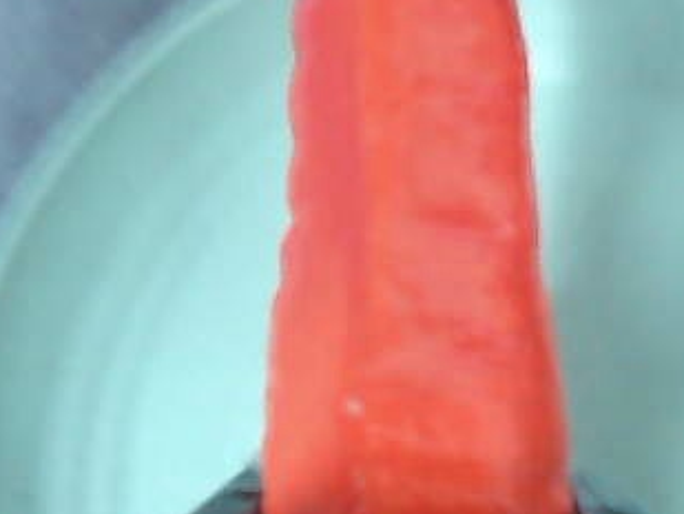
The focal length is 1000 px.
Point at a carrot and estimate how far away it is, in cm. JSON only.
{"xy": [417, 497], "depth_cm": 9.9}
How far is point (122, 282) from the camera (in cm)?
21.9
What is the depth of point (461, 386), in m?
0.10
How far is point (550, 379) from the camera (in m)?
0.11
